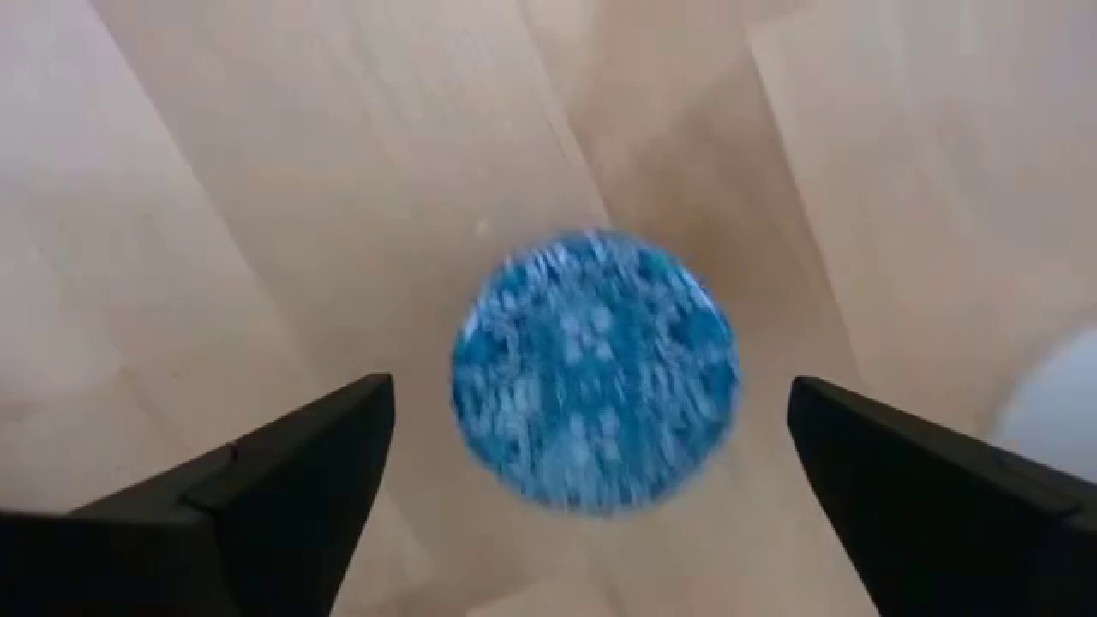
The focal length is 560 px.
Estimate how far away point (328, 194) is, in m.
0.144
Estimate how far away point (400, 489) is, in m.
0.167
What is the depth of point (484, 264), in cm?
14.9
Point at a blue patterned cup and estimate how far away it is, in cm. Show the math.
Position in the image: (595, 369)
Opposite edges: (491, 274), (691, 474)
Size in the image = √((691 - 491)² + (474 - 274)²) = 283 px
Actual size ≈ 6.1 cm
Depth = focal length · actual size / size in the image = 560 · 6.1 / 283 = 12.1 cm
